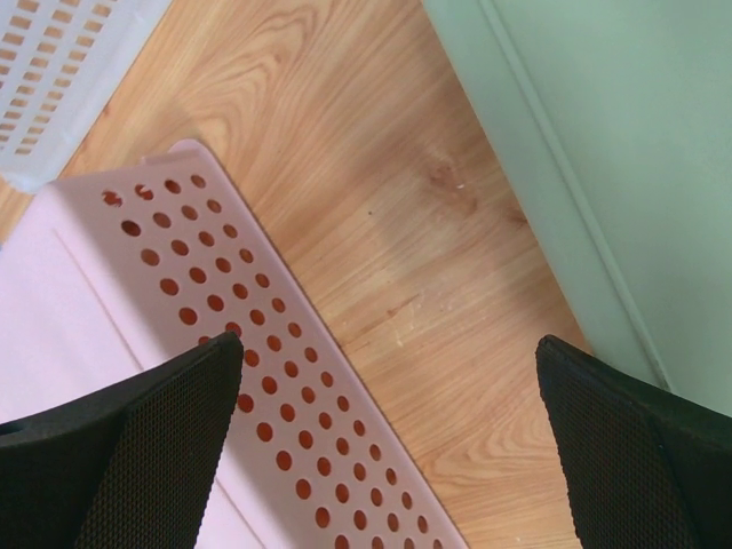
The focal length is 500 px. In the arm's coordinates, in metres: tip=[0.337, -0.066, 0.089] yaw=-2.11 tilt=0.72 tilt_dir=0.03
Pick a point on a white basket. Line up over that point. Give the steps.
White basket: pixel (13, 65)
Going straight down, the gripper lands at: (467, 277)
Offset right in the picture ≈ -0.225 m
Offset up in the picture ≈ 0.092 m
Picture right, in the arm's axes = (cos(yaw), sin(yaw)) = (cos(-2.11), sin(-2.11)) = (-0.513, -0.858)
Picture up, in the arm's axes = (-sin(yaw), cos(yaw)) = (0.858, -0.513)
Move = offset right · picture right + offset up · picture up = -0.225 · (-0.513, -0.858) + 0.092 · (0.858, -0.513) = (0.194, 0.146) m
Target = tip + move = (0.337, -0.066) + (0.194, 0.146) = (0.531, 0.080) m
Length of the move = √(0.194² + 0.146²) = 0.243 m
Lined up to begin with (within 0.02 m)? 0.243 ≥ 0.02, so no
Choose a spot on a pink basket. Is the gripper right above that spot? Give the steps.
Pink basket: pixel (137, 268)
Going straight down, the gripper lands at: (467, 277)
Offset right in the picture ≈ -0.119 m
Offset up in the picture ≈ 0.006 m
Picture right, in the arm's axes = (cos(yaw), sin(yaw)) = (cos(-2.11), sin(-2.11)) = (-0.513, -0.858)
Picture up, in the arm's axes = (-sin(yaw), cos(yaw)) = (0.858, -0.513)
Move = offset right · picture right + offset up · picture up = -0.119 · (-0.513, -0.858) + 0.006 · (0.858, -0.513) = (0.066, 0.099) m
Target = tip + move = (0.337, -0.066) + (0.066, 0.099) = (0.403, 0.033) m
Length of the move = √(0.066² + 0.099²) = 0.119 m
Lined up (within 0.02 m)? 0.119 ≥ 0.02, so no
